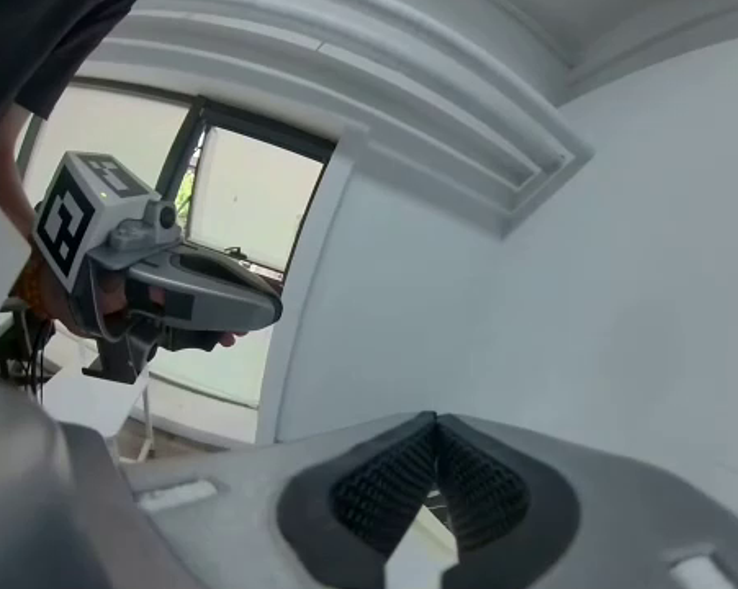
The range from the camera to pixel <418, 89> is 0.962 meters.
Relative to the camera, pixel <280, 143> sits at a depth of 1.298 meters.
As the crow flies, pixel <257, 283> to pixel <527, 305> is 1.156 meters.
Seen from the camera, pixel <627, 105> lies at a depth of 0.563 meters.
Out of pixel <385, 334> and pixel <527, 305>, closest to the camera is pixel <527, 305>.
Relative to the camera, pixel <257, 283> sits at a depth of 0.194 meters.
